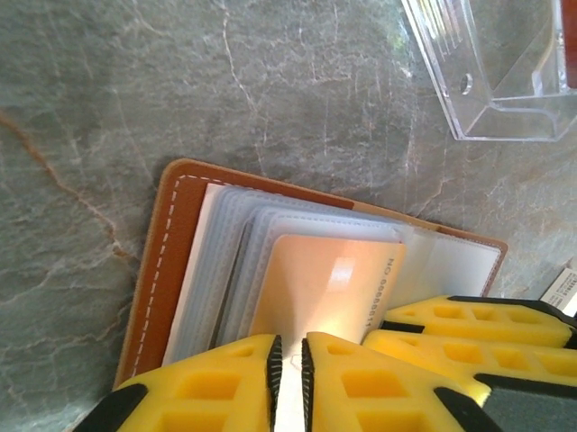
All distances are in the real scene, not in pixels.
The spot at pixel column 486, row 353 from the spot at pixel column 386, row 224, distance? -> 4.6 centimetres
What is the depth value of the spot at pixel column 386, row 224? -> 10.7 centimetres
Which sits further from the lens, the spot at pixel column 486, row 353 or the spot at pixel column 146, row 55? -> the spot at pixel column 486, row 353
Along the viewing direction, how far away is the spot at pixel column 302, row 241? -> 8.7 centimetres
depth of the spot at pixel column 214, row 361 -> 7.3 centimetres
